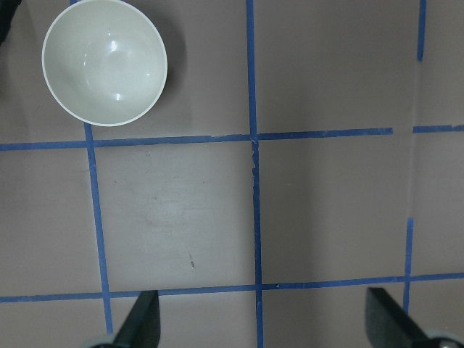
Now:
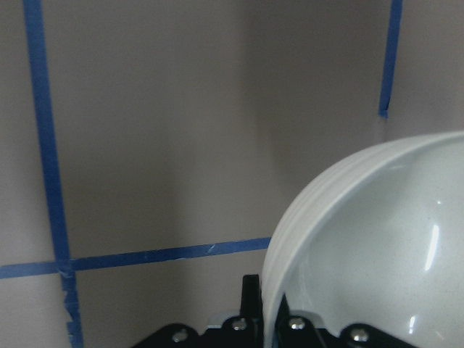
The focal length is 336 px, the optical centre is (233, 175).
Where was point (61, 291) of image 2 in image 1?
[251, 150]
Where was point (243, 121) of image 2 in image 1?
[342, 64]
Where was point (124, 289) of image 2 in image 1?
[280, 152]
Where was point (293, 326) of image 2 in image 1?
on the gripper
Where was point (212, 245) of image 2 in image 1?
[325, 131]
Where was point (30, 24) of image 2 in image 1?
[250, 22]
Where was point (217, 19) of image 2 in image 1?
[330, 15]
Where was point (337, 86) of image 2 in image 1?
[392, 45]
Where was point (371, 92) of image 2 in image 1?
[412, 47]
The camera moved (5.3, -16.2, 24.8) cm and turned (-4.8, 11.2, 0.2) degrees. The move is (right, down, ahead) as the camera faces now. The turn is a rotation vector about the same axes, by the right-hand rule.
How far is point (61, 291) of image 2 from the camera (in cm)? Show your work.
Match in image 1: (251, 150)
Lens distortion: small
Without the rotation = (251, 150) rotated by (4.8, -11.2, -0.2) degrees = (185, 121)
Disparity in y = 121 − 291 = -170 px
Pixels from centre = 121 − 175 = -54 px
Depth = (focal length × move down − pixels from centre × move ahead) ÷ disparity = (336 × (-16.2) − (-54) × 24.8) ÷ (-170) = (-5443.2 − (-1339.2)) ÷ (-170) = -4104 ÷ (-170) = 24.1 cm
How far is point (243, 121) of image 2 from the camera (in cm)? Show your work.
Match in image 1: (342, 64)
Lens distortion: small
Without the rotation = (342, 64) rotated by (4.8, -11.2, -0.2) degrees = (275, 37)
Disparity in y = 37 − 121 = -84 px
Pixels from centre = 37 − 175 = -138 px
Depth = (focal length × move down − pixels from centre × move ahead) ÷ disparity = (336 × (-16.2) − (-138) × 24.8) ÷ (-84) = (-5443.2 − (-3422.4)) ÷ (-84) = -2020.8 ÷ (-84) = 24.1 cm
